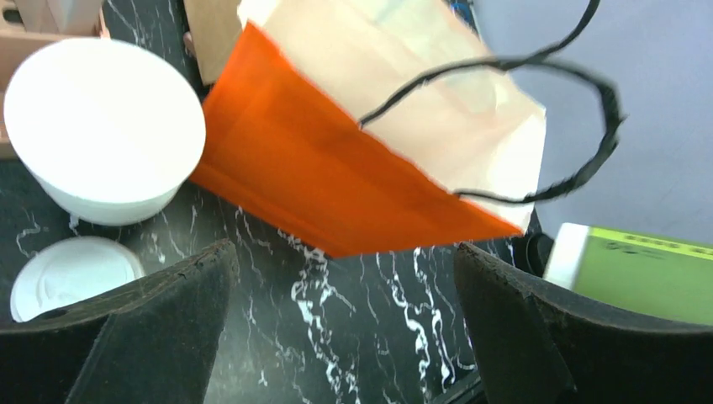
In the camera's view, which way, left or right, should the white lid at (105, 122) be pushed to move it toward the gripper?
right
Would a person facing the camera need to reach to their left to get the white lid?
no
